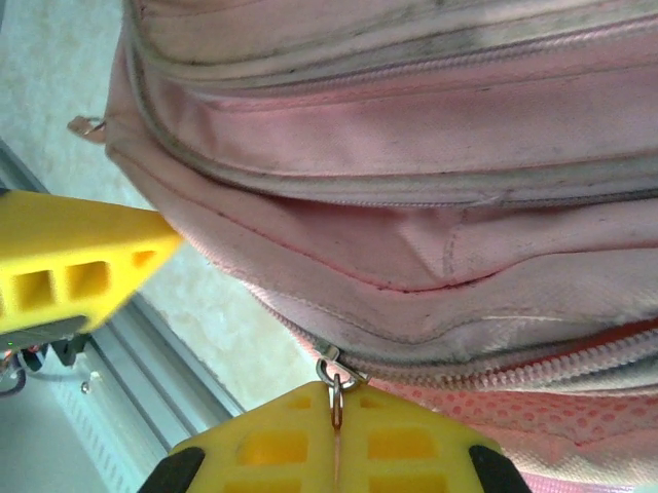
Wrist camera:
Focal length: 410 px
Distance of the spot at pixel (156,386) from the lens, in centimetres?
28.8 centimetres

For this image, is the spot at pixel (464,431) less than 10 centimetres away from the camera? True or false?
true

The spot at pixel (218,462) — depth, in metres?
0.060 metres

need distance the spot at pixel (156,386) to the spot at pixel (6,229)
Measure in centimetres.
21.3 centimetres

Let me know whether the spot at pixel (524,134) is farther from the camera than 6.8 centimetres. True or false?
true

